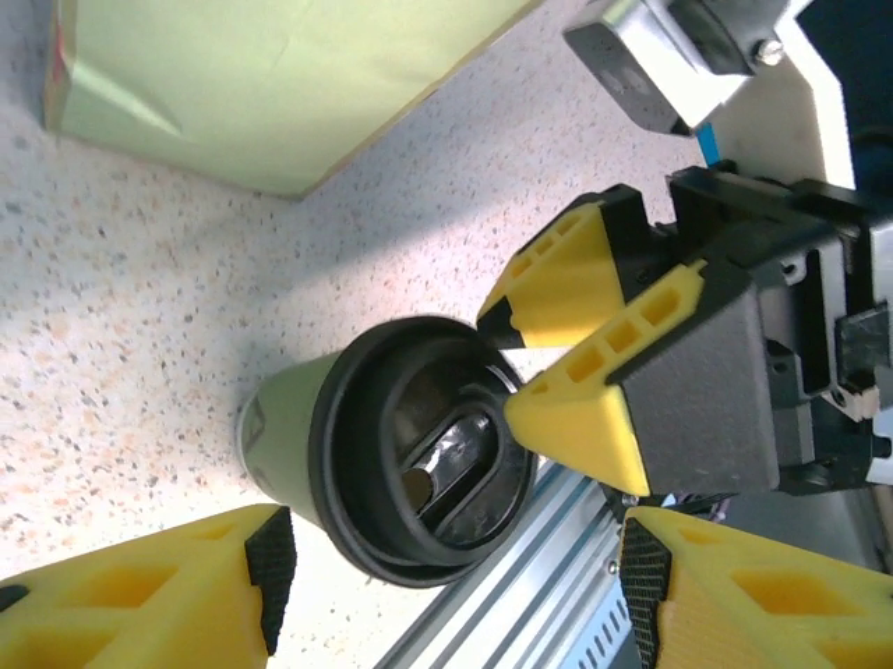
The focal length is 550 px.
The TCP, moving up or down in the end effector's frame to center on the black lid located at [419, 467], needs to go 3.8 centimetres down.
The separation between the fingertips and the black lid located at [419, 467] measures 7.3 centimetres.
